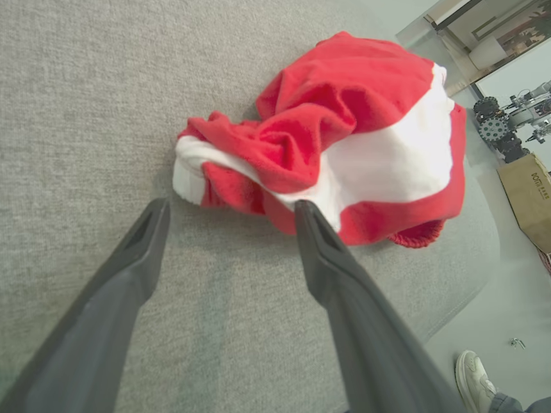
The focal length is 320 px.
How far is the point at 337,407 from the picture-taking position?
155mm

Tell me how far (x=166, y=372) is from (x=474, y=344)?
1290 mm

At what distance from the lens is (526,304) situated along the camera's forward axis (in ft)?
5.667

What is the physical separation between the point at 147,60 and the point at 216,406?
0.142 metres

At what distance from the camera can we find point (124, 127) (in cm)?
11.1

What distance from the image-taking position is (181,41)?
0.147 meters

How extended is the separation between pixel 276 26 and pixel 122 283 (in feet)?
0.717

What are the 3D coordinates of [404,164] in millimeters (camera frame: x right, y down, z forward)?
(54, -18, 142)

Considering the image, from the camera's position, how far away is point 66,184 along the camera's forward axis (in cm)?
9.1

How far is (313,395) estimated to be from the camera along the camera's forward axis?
0.146 meters

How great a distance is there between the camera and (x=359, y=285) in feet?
0.262

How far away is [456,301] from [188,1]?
0.344 metres

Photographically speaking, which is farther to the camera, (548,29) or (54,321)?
(548,29)

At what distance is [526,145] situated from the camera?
2.921 m

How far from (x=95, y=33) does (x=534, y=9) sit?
185.85 inches

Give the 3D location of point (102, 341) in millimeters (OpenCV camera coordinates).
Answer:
(-35, 28, 60)

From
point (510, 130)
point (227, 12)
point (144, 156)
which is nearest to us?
point (144, 156)

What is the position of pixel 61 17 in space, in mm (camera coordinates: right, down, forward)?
(-82, -73, 104)

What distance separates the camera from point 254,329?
0.134m

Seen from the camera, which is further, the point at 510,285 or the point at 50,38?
the point at 510,285

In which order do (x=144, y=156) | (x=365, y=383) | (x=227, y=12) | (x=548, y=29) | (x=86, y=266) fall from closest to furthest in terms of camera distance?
(x=365, y=383)
(x=86, y=266)
(x=144, y=156)
(x=227, y=12)
(x=548, y=29)

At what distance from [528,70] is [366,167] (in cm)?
384.8

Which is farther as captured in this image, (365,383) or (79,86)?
(79,86)
